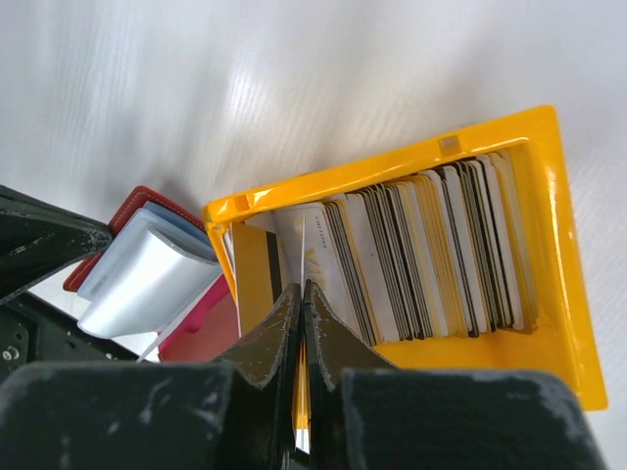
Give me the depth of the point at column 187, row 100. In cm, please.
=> 24.8 cm
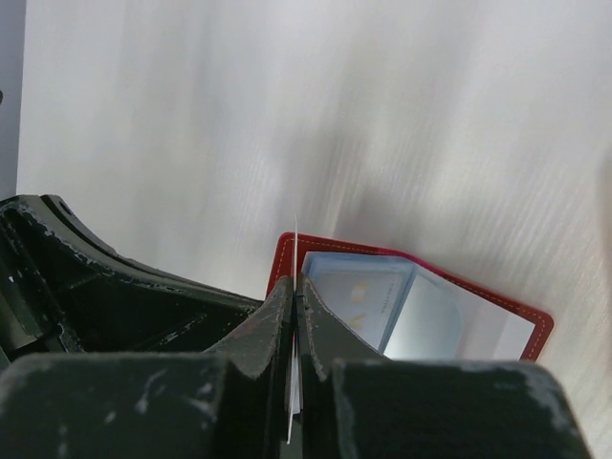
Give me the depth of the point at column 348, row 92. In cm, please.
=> 22.5 cm
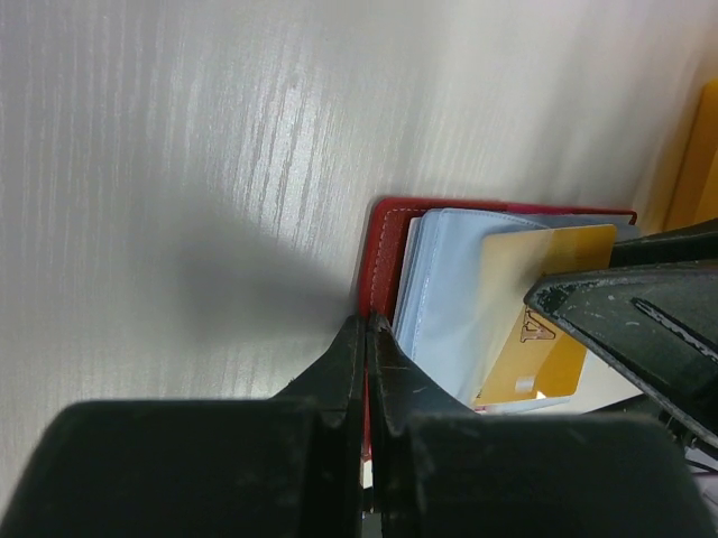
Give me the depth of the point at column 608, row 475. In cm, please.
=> 3.0 cm
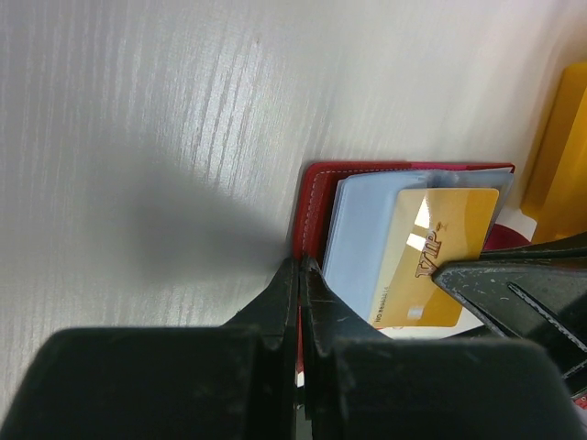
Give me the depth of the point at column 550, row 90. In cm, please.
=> 20.5 cm
